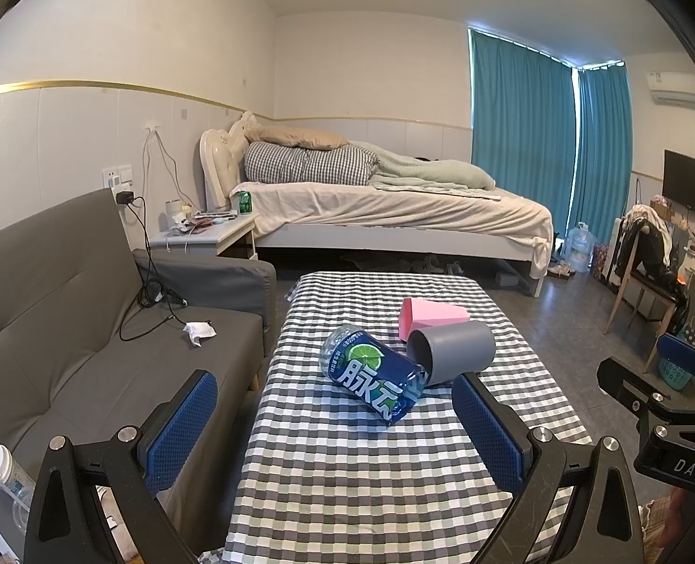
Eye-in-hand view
**Let me know the depth of the spot at (283, 369). Give it in m. Digits only.**
0.35

**The spot at (347, 146) vs the spot at (319, 69), which is nearer the lens?**
spot at (347, 146)

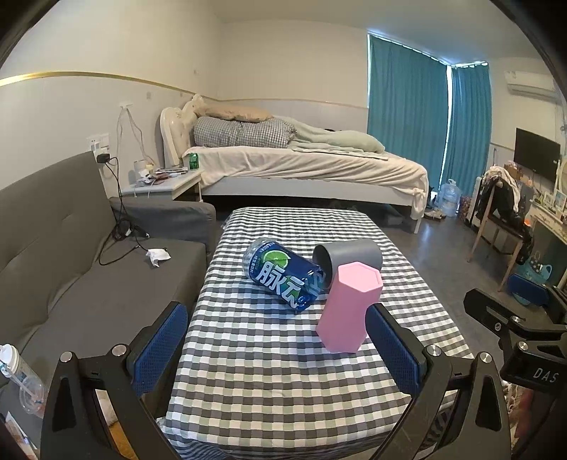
**Let me know the depth of the spot at (125, 235). Give it in m. Digits only.**
0.85

**The spot at (205, 102) vs the spot at (228, 108), which is nearer the lens?**
spot at (228, 108)

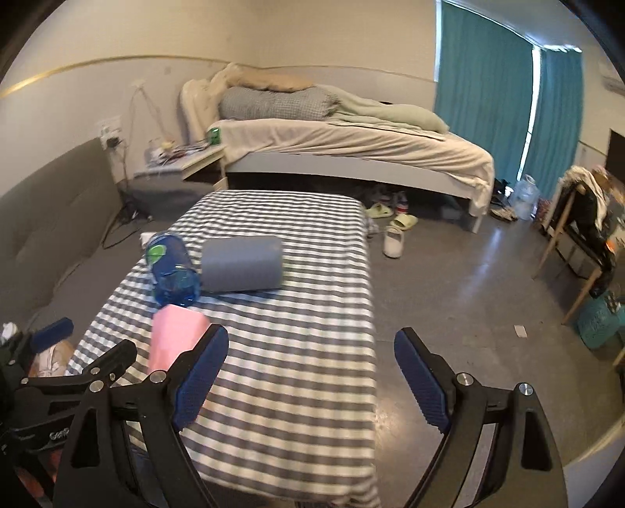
**Let me know the depth of the spot at (393, 196). Give it in m. Digits only.**
1.63

**The spot at (483, 122) vs the spot at (469, 332), which is nearer the lens?**
spot at (469, 332)

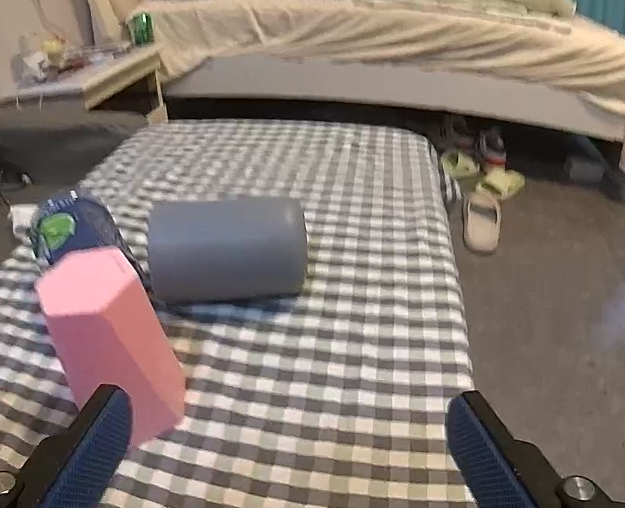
**Let me know the depth of the spot at (532, 89). Give it in m. Digits only.**
1.30

**The spot at (59, 483) vs the spot at (439, 282), which is nearer the lens?**
spot at (59, 483)

